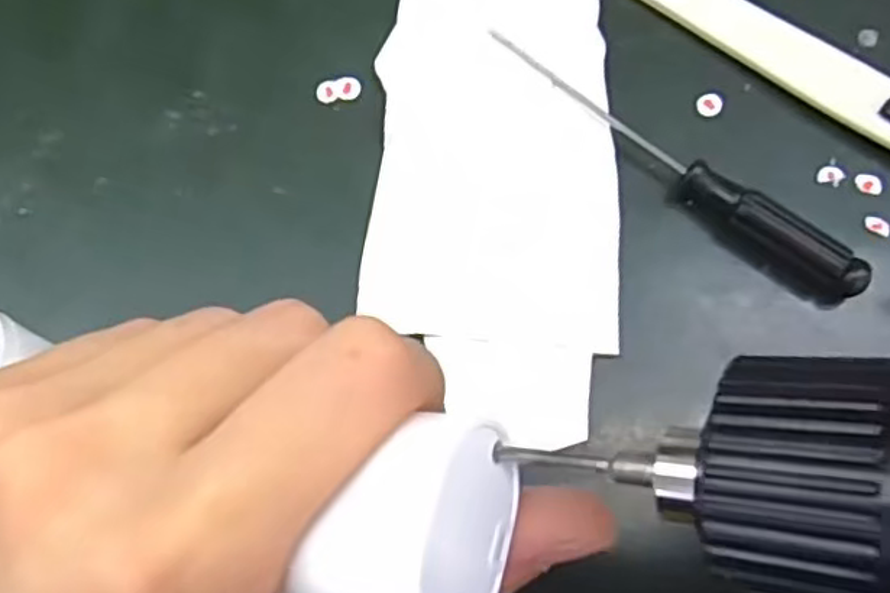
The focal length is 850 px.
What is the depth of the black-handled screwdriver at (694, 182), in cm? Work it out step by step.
Opposite edges: (490, 35), (872, 276)
True size across the view ~ 13.7 cm
Apparent size = sqrt((872 - 490)**2 + (276 - 35)**2) = 452 px
Distance = focal length * true size / apparent size = 850 * 13.7 / 452 = 25.8 cm
